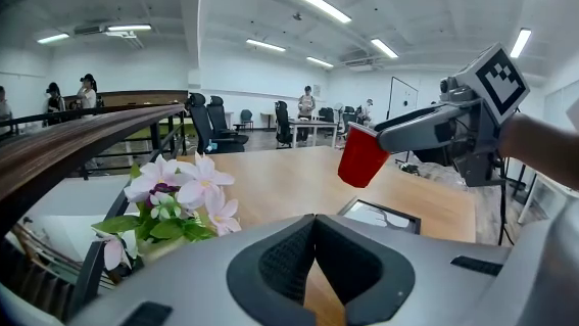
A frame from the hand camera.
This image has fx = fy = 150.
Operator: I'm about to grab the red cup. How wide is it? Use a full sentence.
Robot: The red cup has a width of 5.4cm.
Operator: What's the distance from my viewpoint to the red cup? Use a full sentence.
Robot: The estimated depth of the red cup from the camera is 18.5cm.
